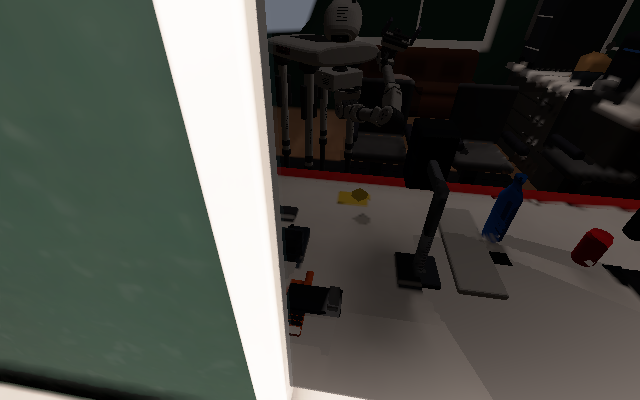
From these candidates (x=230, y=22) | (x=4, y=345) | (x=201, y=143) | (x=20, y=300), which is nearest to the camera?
(x=230, y=22)

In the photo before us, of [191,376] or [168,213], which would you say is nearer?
[168,213]

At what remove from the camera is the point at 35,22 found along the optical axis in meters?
0.206

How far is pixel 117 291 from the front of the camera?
403mm

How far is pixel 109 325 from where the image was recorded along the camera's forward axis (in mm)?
467

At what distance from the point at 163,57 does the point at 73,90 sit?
0.305 ft

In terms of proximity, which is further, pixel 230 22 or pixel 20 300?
pixel 20 300

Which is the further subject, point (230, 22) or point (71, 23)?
point (71, 23)

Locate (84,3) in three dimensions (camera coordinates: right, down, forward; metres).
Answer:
(-0.161, -0.134, 0.194)

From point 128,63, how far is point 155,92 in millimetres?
25

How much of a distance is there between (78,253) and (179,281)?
0.437 ft

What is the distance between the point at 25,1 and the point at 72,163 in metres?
0.135

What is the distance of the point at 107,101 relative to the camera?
234 millimetres

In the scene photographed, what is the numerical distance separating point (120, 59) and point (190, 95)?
128 millimetres

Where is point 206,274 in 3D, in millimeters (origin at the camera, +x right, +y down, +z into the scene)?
(-140, 92, 349)

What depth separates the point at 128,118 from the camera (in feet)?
0.789

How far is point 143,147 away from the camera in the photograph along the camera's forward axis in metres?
0.255

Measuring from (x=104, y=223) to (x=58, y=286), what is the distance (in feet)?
0.651

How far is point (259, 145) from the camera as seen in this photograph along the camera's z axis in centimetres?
15.1

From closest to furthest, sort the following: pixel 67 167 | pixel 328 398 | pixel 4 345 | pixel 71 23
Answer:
pixel 71 23 < pixel 67 167 < pixel 328 398 < pixel 4 345

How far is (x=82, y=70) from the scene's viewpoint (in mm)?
222

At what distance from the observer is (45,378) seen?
677 mm

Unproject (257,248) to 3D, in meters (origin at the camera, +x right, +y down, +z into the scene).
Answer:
(-0.042, 0.033, 0.192)
